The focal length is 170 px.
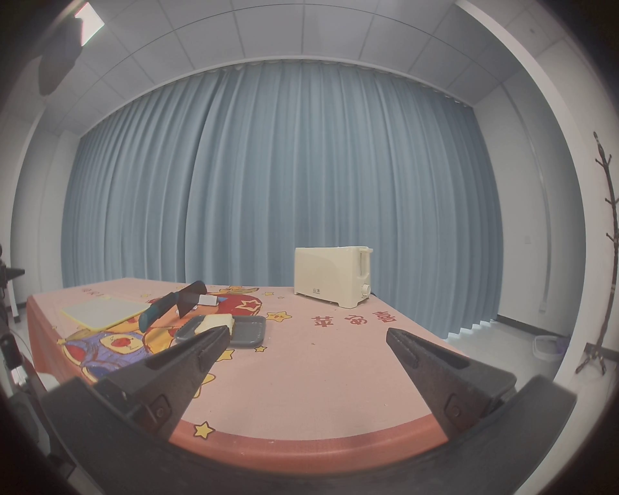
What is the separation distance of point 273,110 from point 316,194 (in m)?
0.829

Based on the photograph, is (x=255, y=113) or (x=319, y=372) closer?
(x=319, y=372)

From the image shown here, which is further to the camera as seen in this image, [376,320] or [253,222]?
[253,222]

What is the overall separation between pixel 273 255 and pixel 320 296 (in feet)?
2.342

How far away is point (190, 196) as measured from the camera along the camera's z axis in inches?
41.35

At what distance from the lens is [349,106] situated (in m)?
1.137

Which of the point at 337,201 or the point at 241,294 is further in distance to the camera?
the point at 337,201

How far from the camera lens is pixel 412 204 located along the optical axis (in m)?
1.164

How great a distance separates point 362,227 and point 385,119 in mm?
1009

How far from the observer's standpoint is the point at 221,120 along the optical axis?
109.7 centimetres

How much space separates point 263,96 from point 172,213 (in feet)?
4.057

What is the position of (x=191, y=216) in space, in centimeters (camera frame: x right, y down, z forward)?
(-86.1, -23.7, 106.0)

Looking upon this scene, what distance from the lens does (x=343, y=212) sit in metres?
1.152

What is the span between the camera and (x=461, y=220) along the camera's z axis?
1186 millimetres

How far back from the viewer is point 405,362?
7.4 cm

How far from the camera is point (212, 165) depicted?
1097 mm

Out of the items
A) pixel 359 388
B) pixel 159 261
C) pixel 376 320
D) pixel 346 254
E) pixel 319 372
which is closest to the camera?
pixel 359 388

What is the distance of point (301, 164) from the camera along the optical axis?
1123mm

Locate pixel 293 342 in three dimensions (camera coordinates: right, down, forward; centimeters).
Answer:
(-2.7, 15.4, 25.3)

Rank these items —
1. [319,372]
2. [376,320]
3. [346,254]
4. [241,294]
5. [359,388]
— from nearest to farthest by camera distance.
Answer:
[359,388] < [319,372] < [376,320] < [346,254] < [241,294]

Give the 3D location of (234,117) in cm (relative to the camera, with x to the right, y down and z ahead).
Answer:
(-62.1, -108.7, 109.3)

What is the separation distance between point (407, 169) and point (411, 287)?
0.945m

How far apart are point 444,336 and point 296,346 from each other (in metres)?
1.748
